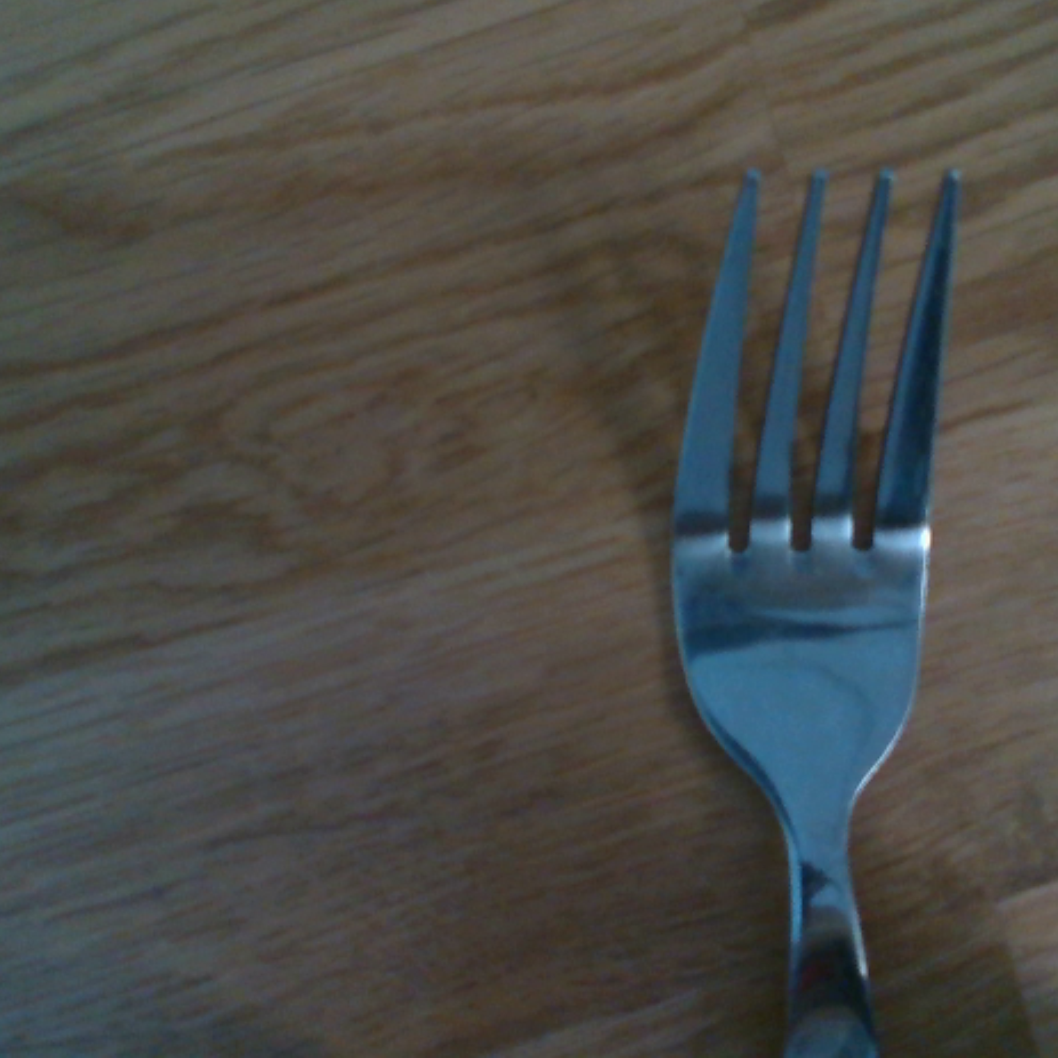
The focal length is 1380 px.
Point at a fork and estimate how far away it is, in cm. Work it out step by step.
Pixel: (810, 624)
Edges: (673, 598), (923, 619)
Span in pixels = √((923 − 673)² + (619 − 598)²) = 251 px
Actual span ≈ 2.7 cm
Depth = focal length × actual span ÷ span in pixels = 1380 × 2.7 ÷ 251 = 14.8 cm
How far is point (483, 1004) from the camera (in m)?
0.15
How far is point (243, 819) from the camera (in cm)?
14.8
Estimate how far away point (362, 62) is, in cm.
15.2
